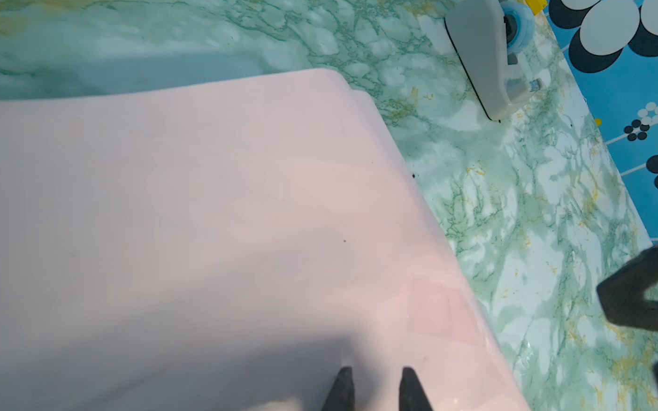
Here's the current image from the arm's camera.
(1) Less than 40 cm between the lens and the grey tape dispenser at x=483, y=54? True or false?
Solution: True
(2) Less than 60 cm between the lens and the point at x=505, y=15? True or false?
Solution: True
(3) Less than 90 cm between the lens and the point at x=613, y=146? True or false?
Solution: True
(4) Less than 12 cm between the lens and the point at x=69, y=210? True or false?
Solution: True
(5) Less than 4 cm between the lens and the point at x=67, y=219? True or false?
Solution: False
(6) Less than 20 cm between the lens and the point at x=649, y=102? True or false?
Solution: False
